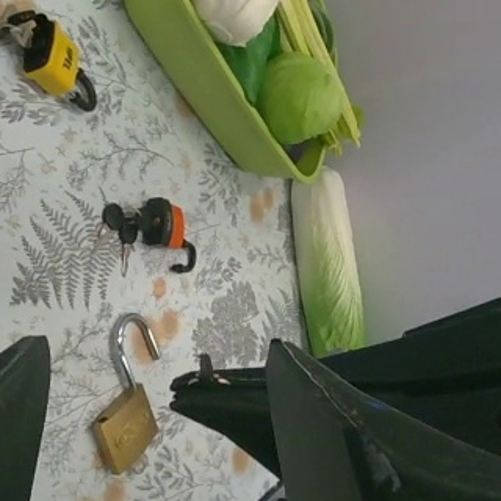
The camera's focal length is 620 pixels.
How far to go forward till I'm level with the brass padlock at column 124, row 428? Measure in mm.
154
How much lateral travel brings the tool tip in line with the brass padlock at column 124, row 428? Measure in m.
left 0.03
